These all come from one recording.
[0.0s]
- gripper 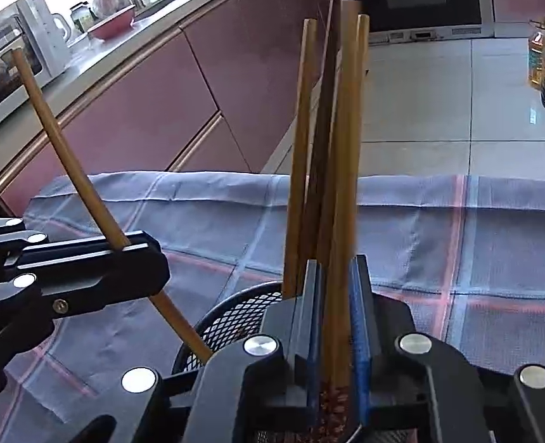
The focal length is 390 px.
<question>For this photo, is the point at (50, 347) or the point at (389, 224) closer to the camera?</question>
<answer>the point at (389, 224)</answer>
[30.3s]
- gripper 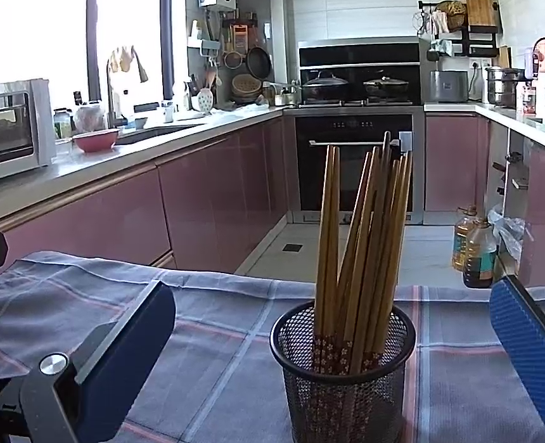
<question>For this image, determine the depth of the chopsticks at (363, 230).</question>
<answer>25.9cm</answer>
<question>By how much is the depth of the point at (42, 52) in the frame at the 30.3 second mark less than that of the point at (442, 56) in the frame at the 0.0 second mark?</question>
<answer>44.1cm</answer>
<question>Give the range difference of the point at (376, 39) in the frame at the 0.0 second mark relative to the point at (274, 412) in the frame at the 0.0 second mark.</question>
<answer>209.5cm</answer>
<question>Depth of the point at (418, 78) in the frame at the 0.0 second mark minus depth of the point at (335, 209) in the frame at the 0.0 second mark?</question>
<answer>164.5cm</answer>
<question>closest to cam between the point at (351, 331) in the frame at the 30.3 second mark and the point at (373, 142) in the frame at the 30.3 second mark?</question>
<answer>the point at (351, 331) in the frame at the 30.3 second mark</answer>
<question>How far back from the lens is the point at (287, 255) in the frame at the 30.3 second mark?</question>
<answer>222.3cm</answer>
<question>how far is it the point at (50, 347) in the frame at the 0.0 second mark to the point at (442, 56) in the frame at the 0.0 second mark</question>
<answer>216.6cm</answer>
